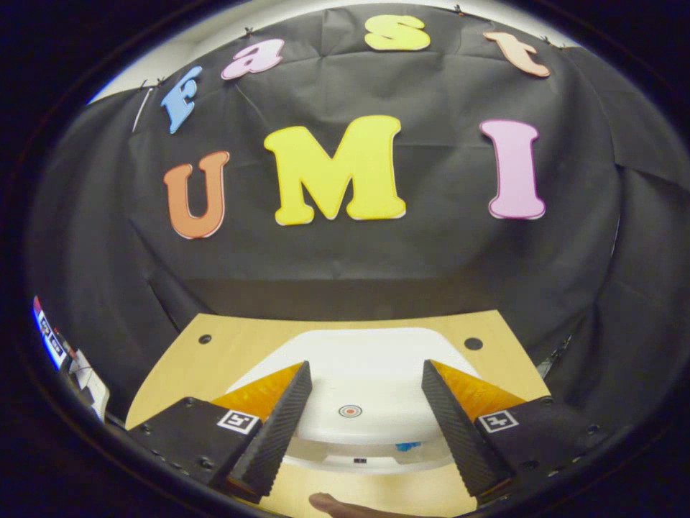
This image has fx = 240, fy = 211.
Of the two, point (261, 393) and point (188, 347), which one is farther back? Return JSON.
Answer:
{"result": "point (188, 347)"}
is the camera less than 2 m away from point (233, 293)
Return JSON.
Answer:
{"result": true}
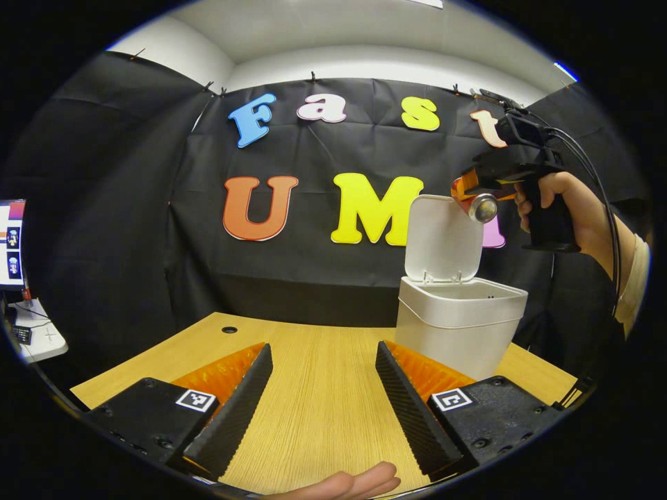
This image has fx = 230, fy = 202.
Of the two, the bin at (459, 326) and the table at (317, 389), which one is farther back? Return JSON.
Answer:
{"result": "table"}
is the camera less than 0.6 m away from point (294, 192)
Return JSON.
Answer:
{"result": false}
